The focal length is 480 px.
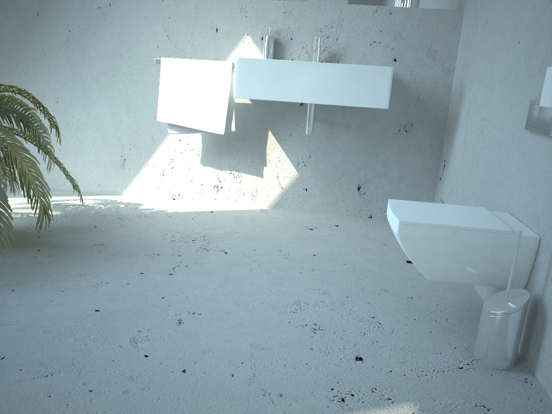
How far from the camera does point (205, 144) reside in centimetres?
297

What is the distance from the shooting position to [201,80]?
8.75 feet

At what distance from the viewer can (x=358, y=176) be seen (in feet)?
9.56

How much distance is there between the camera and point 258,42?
9.11ft

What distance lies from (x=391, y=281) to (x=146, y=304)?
1014 mm

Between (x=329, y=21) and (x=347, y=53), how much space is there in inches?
8.0

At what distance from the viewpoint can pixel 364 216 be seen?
2.97m

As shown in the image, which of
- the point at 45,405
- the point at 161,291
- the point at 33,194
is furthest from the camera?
the point at 33,194

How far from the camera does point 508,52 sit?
6.24ft

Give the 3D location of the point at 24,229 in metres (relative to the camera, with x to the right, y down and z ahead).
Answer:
(-1.24, 0.11, 2.37)

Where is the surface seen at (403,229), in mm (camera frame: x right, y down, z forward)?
(405, 71, 1517)

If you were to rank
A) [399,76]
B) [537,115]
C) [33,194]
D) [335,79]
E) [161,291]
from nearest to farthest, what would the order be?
[537,115] → [161,291] → [33,194] → [335,79] → [399,76]

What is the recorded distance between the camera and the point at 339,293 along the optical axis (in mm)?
1896

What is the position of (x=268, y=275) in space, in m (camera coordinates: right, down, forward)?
(-0.03, 0.29, 2.02)

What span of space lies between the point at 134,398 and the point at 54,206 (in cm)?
187

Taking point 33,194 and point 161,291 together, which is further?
point 33,194

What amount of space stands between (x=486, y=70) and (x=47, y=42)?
250 cm

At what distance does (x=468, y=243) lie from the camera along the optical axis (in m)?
1.51

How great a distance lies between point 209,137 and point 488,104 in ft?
5.24

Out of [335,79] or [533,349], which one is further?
[335,79]

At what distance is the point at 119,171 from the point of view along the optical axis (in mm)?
3077

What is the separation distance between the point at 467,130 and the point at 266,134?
1.15m

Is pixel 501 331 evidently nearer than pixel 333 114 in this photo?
Yes
